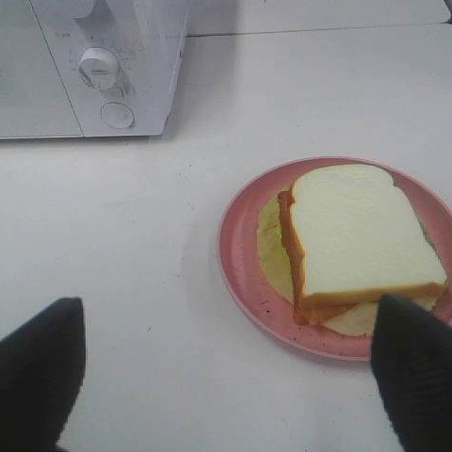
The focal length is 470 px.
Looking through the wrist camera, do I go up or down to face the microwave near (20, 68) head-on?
up
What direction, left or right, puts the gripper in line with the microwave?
left
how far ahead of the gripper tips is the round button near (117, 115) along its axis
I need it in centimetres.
41.4
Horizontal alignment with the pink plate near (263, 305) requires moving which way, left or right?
right
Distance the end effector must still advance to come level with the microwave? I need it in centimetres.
39.5
